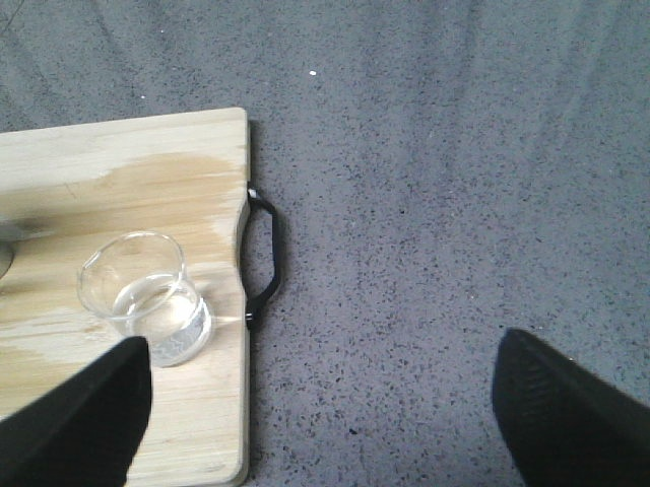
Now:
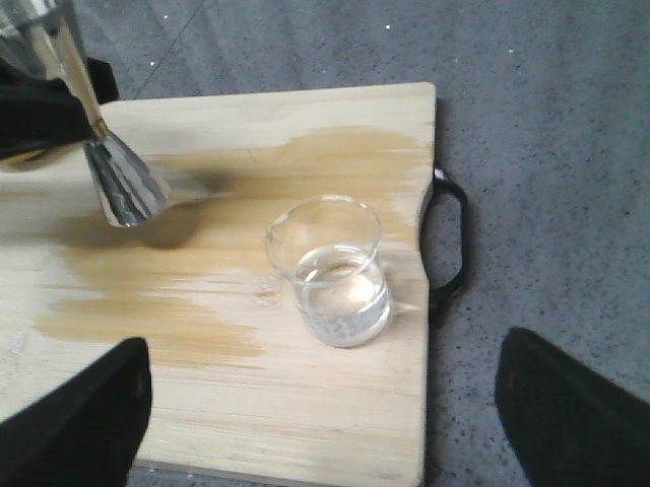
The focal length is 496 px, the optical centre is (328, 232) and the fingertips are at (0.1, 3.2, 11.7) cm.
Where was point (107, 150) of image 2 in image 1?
out of view
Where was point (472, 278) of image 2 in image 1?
[285, 283]
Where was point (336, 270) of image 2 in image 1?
[158, 296]
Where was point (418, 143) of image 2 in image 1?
[233, 166]
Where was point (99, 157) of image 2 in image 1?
out of view
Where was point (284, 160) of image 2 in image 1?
[105, 193]
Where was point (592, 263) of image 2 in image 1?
[377, 257]
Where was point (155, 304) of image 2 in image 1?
out of view
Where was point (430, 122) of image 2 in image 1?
[242, 145]
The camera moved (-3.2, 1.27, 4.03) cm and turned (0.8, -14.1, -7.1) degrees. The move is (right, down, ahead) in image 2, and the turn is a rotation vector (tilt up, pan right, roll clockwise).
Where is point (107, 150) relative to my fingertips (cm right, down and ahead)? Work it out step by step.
Match in image 1: out of view, so can't triangulate
Depth by eye ≈ 26.1 cm
Right of the camera = (x − centre x) × depth / focal length = (107 − 328) × 26.1 / 496 = -11.6 cm
Down from the camera = (y − centre y) × depth / focal length = (150 − 232) × 26.1 / 496 = -4.3 cm
Offset = (right, down, depth) − fingertips = (-11.6, -4.3, 26.1) − (0.1, 3.2, 11.7) = (-11.7, -7.5, 14.4) cm
Would the fingertips close on that exact spot? no
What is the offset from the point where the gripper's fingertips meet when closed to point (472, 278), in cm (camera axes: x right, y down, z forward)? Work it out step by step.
Match in image 1: (285, 283)
Lens distortion: small
With the camera's turn undone = (285, 283) rotated by (-0.8, 14.1, 7.1) degrees = (401, 292)
Parallax in x = 401 − 472 = -71 px
Pixels from centre = 401 − 328 = 73 px
Depth = (focal length × move right − pixels from centre × move ahead) / parallax = (496 × (-3.2) − 73 × 4.03) / (-71) = (-1587.2 − 294.19) / (-71) = -1881.39 / (-71) = 26.5 cm
Right of the camera = (x − centre x) × depth / focal length = (472 − 328) × 26.5 / 496 = 7.7 cm
Down from the camera = (y − centre y) × depth / focal length = (278 − 232) × 26.5 / 496 = 2.5 cm
Offset = (right, down, depth) − fingertips = (7.7, 2.5, 26.5) − (0.1, 3.2, 11.7) = (7.6, -0.7, 14.8) cm
Would the fingertips close on that exact spot? no
